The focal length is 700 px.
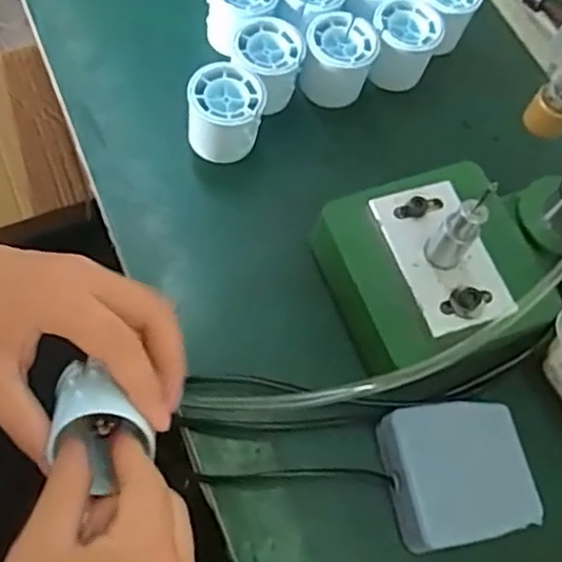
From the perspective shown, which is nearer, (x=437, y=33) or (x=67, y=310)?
(x=67, y=310)

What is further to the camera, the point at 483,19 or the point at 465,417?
the point at 483,19

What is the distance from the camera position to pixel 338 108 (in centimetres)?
56.0

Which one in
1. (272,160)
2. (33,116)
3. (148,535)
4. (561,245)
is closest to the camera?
(148,535)

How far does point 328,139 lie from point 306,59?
0.218 feet

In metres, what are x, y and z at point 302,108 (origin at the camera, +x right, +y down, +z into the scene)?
(0.017, -0.137, 0.551)

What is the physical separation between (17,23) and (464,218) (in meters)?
0.81

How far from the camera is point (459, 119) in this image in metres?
0.57

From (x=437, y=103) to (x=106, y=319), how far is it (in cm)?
36.5

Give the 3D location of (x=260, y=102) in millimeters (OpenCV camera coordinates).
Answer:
(-15, -127, 489)

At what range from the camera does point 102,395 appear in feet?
1.13

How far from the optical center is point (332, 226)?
1.503 feet

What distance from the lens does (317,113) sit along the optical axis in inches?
21.82

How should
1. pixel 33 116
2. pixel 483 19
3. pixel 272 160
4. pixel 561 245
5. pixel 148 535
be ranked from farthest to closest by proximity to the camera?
pixel 33 116 > pixel 483 19 > pixel 272 160 > pixel 561 245 > pixel 148 535

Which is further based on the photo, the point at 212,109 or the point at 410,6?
the point at 410,6

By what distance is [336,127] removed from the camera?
0.56 meters

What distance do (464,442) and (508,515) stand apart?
0.152 ft

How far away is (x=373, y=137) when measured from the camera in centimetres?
56.0

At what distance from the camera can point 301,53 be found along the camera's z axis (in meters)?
0.51

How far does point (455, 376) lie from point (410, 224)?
0.336ft

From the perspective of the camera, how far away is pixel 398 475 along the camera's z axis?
17.01 inches

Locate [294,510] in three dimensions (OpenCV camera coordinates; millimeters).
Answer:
(8, 138, 431)

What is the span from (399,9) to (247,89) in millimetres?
148
